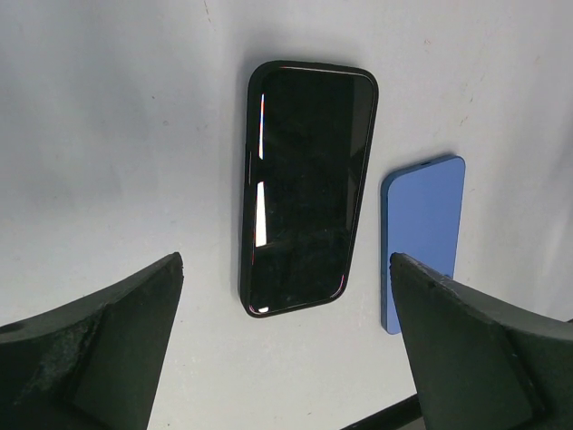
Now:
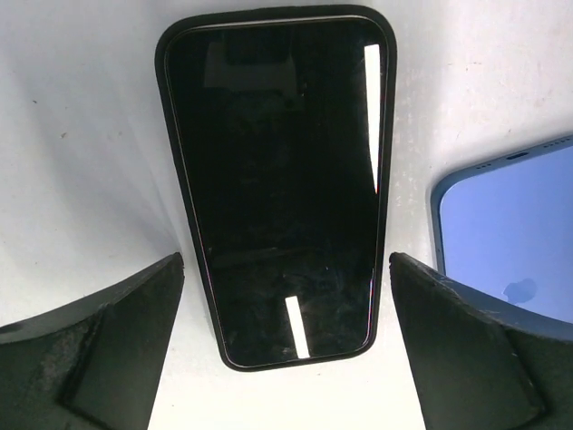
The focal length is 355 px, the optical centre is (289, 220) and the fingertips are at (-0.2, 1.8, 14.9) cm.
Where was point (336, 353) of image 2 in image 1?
[320, 299]
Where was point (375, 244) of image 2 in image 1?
[354, 217]
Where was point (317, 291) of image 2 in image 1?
[317, 248]
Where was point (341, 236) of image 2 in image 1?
[336, 208]
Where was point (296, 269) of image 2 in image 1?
[306, 231]
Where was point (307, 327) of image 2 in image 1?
[306, 277]
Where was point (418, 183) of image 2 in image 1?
[375, 176]
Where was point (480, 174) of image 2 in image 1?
[409, 172]
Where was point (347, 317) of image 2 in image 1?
[331, 269]
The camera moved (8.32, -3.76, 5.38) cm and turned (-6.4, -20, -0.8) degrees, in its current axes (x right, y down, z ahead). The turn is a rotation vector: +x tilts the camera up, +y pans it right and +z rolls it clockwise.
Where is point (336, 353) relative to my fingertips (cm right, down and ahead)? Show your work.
Same point in image 1: (320, 299)
Lens distortion: small
Without the rotation = (320, 299) rotated by (6.4, 20, 0.8) degrees = (452, 265)
Parallax in x = 452 − 336 = 116 px
Pixels from centre = 452 − 289 = 163 px
Depth = (focal length × move right − pixels from centre × move ahead) ÷ parallax = (355 × 8.32 − 163 × 5.38) ÷ 116 = (2953.6 − 876.94) ÷ 116 = 2076.66 ÷ 116 = 17.9 cm
Right of the camera = (x − centre x) × depth ÷ focal length = (336 − 289) × 17.9 ÷ 355 = 2.4 cm
Down from the camera = (y − centre y) × depth ÷ focal length = (353 − 220) × 17.9 ÷ 355 = 6.7 cm
Offset = (right, down, depth) − fingertips = (2.4, 6.7, 17.9) − (-0.2, 1.8, 14.9) = (2.6, 4.9, 3.0) cm
Between the fingers? no
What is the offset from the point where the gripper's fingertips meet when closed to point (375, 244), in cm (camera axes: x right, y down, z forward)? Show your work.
Same point in image 1: (354, 217)
Lens distortion: small
Without the rotation = (354, 217) rotated by (6.4, 20, 0.8) degrees = (499, 175)
Parallax in x = 499 − 375 = 124 px
Pixels from centre = 499 − 289 = 210 px
Depth = (focal length × move right − pixels from centre × move ahead) ÷ parallax = (355 × 8.32 − 210 × 5.38) ÷ 124 = (2953.6 − 1129.8) ÷ 124 = 1823.8 ÷ 124 = 14.7 cm
Right of the camera = (x − centre x) × depth ÷ focal length = (375 − 289) × 14.7 ÷ 355 = 3.6 cm
Down from the camera = (y − centre y) × depth ÷ focal length = (244 − 220) × 14.7 ÷ 355 = 1.0 cm
Offset = (right, down, depth) − fingertips = (3.6, 1.0, 14.7) − (-0.2, 1.8, 14.9) = (3.8, -0.8, -0.2) cm
Between the fingers? maybe
